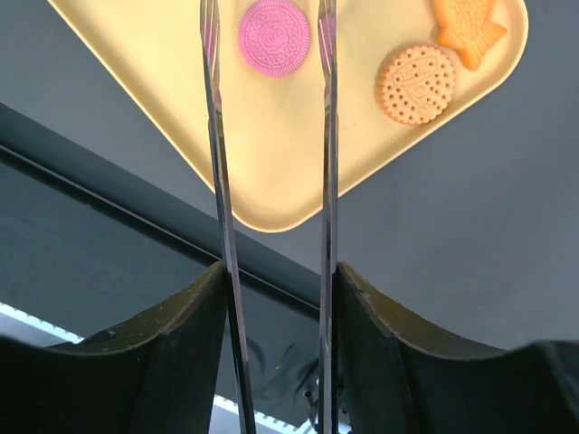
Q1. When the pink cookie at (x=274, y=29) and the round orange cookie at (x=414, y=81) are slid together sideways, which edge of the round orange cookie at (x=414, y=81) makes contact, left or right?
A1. Left

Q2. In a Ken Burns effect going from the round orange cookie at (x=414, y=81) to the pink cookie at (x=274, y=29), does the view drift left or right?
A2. Left

